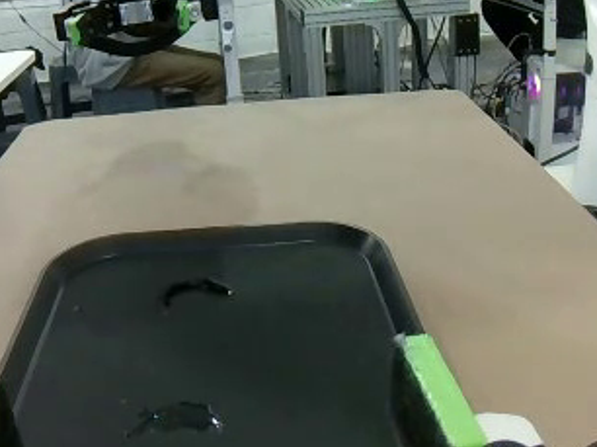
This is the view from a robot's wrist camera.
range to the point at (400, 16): 245 cm
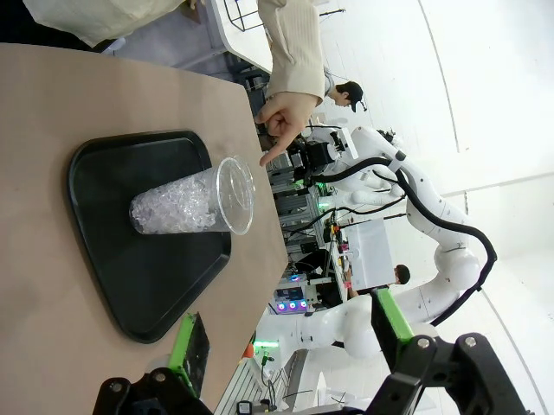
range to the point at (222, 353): 56 cm
